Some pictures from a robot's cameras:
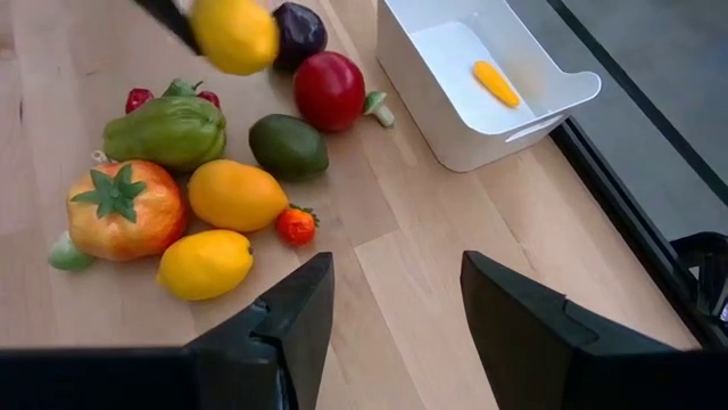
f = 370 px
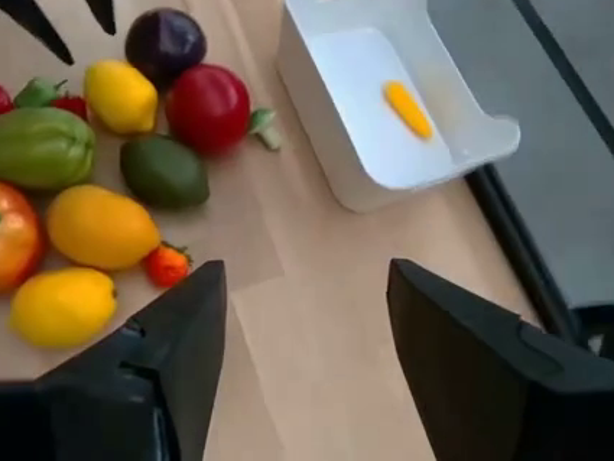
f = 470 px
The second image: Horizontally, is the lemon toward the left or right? left
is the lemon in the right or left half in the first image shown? left
